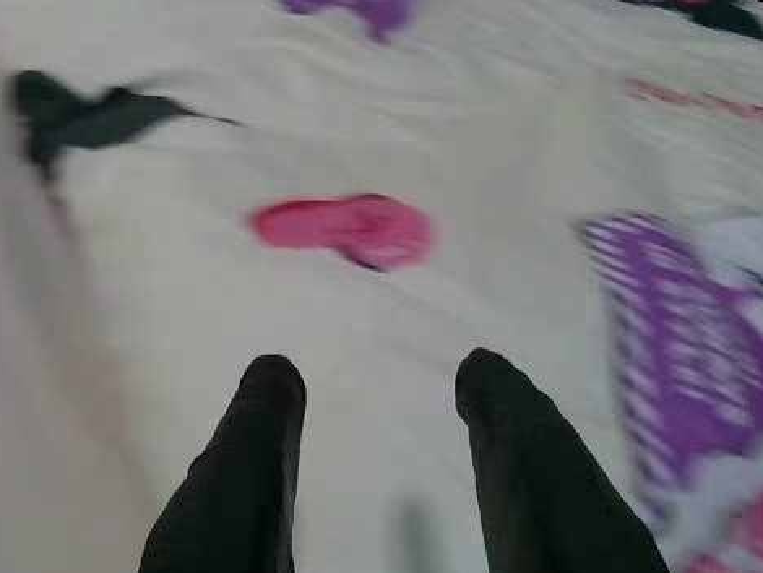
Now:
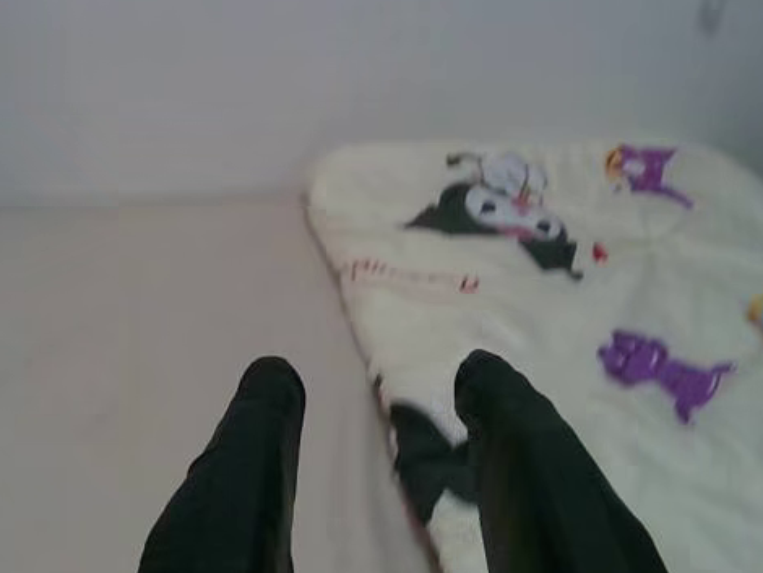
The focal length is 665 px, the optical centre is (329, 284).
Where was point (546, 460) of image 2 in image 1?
on the gripper
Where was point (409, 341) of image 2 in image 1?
[34, 20]
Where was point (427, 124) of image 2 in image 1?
out of view
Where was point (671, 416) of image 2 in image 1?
[358, 35]
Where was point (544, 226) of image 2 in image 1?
out of view
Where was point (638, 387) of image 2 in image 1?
[324, 18]
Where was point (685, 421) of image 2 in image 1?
[376, 37]
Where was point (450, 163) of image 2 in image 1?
out of view
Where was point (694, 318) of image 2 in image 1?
out of view
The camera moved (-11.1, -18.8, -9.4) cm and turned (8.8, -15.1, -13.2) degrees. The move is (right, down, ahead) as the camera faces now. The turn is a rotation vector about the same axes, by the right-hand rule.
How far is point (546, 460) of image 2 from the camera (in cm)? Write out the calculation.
Same point in image 1: it moves with the camera, so can't triangulate
Depth ≈ 7.6 cm
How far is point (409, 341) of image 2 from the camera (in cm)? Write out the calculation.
Same point in image 1: (34, 20)
Lens distortion: small
With the camera's turn undone = (34, 20) rotated by (-8.8, 15.1, 13.2) degrees = (282, 111)
Shift in y = 111 − 341 = -230 px
Pixels from centre = 111 − 284 = -173 px
Depth = (focal length × move down − pixels from centre × move ahead) / shift = (665 × (-18.8) − (-173) × (-9.4)) / (-230) = (-12502 − 1626.2) / (-230) = -14128.2 / (-230) = 61.4 cm
